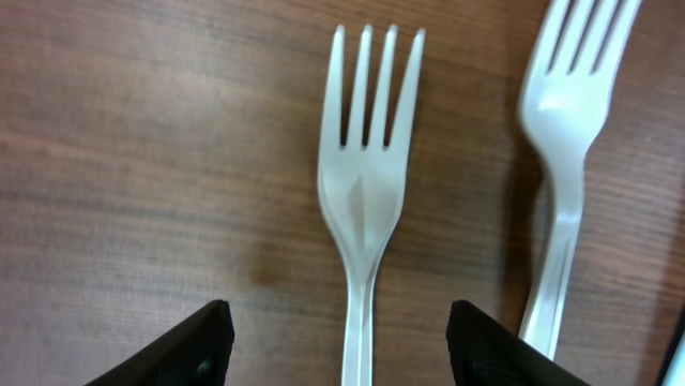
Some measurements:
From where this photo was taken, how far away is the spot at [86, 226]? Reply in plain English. Depth: 10.7 centimeters.
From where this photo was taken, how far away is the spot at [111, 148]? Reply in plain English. Depth: 10.2 centimeters.
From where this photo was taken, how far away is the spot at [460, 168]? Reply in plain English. Depth: 11.0 centimeters.
